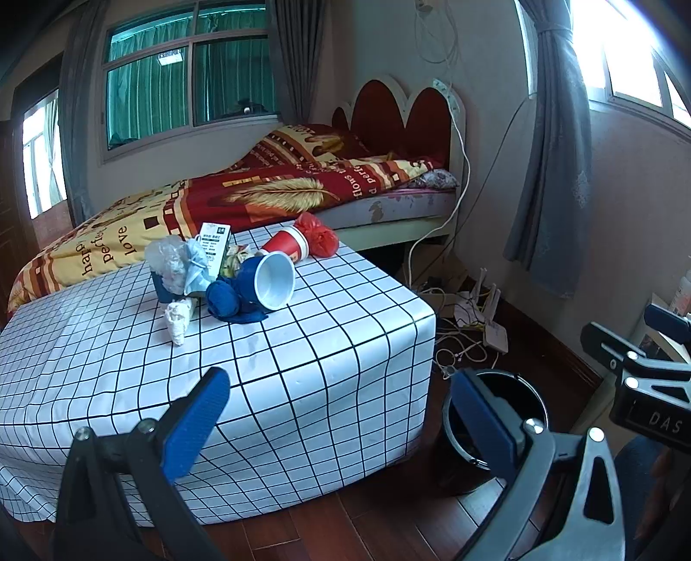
[request] Between the red bag at pixel <319, 237> and the blue bag at pixel <222, 300>, which is further from where the shot was taken? Tell me briefly.
[reply] The red bag lies farther out.
[request] What's the depth to the white checked cloth at pixel <302, 358> in centimeters? Tell me briefly.
[reply] About 29.5 cm.
[request] Okay, the spot at <353, 331> versus the blue cup at pixel <270, 280>: which one's closer to the camera? Tell me briefly.
[reply] Going with the spot at <353, 331>.
[request] At what distance from the camera does the crumpled tissue at pixel <177, 319> appear in centimeters? Tell me briefly.
[reply] Roughly 30.6 cm from the viewpoint.
[request] Of the two, the white box at pixel <213, 244> and the bed at pixel <267, 194>, which is closest to the camera? Tell me briefly.
[reply] The white box is the nearer one.
[request] From this vantage point, how far off is the spot at <118, 208> in centimeters? Tell me briefly.
[reply] About 114.9 cm.
[request] Is the distance from the camera to the spot at <500, 469> smaller than the distance from the camera to the spot at <410, 150>? Return a boolean.
[reply] true
